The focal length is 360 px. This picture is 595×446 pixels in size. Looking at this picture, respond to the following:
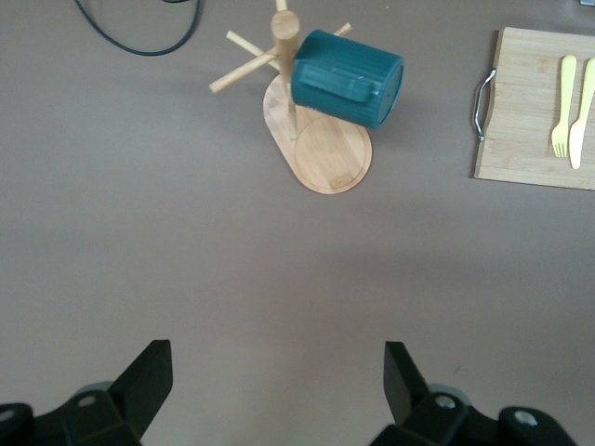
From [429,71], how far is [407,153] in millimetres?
138

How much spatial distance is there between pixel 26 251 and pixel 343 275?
1.858ft

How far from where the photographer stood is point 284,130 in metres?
0.596

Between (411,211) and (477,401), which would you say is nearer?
(411,211)

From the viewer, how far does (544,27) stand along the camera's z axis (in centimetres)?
57.7

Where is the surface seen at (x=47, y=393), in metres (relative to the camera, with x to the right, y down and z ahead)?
(-0.482, 0.318, 0.682)

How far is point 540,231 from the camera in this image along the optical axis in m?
0.635

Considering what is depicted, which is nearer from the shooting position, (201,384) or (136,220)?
(136,220)

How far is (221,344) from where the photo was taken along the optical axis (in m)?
0.667

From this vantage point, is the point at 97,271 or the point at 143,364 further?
the point at 97,271

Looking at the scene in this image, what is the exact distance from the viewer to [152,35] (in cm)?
58.0

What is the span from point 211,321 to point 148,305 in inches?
4.65

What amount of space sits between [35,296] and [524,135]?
900mm

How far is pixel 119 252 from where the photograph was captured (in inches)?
25.08

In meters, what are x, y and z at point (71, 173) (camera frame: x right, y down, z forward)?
(-0.394, -0.092, 0.614)

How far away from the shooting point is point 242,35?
0.579 m

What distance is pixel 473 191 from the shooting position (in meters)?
0.623
